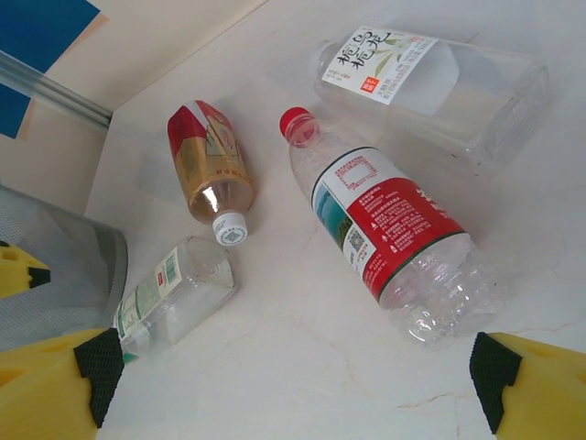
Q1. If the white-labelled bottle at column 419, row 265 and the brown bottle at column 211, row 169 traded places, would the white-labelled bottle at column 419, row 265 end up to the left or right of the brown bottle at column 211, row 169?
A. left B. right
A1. A

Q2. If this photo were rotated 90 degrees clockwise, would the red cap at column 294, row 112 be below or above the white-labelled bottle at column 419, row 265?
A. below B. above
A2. B

